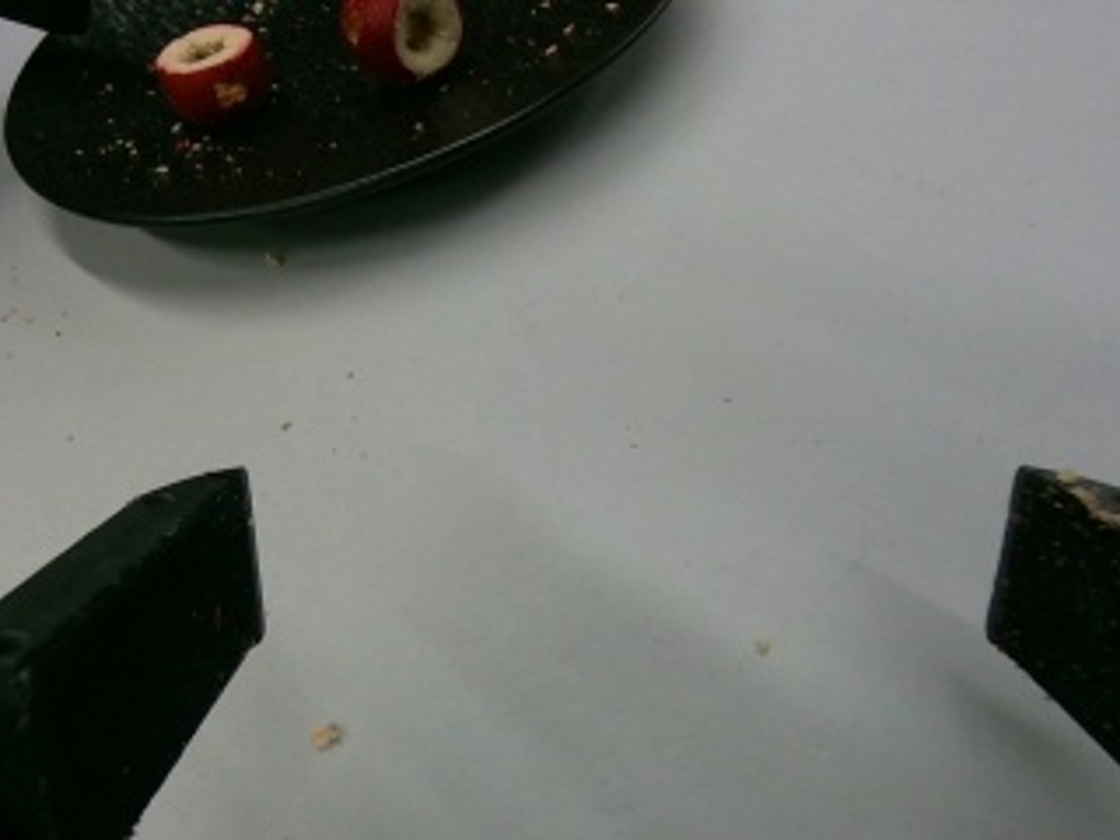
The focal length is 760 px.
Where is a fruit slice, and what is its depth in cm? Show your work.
Location: (211, 61)
Endpoints: (165, 93), (263, 56)
Size in pixels = √((263 − 165)² + (93 − 56)²) = 105 px
True size ≈ 2.8 cm
Distance = focal length × true size / size in pixels = 760 × 2.8 / 105 = 20.3 cm
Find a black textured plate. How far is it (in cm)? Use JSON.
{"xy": [344, 134], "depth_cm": 19.5}
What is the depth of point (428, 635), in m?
0.13
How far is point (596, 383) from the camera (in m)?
0.15
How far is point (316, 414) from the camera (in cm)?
15.8
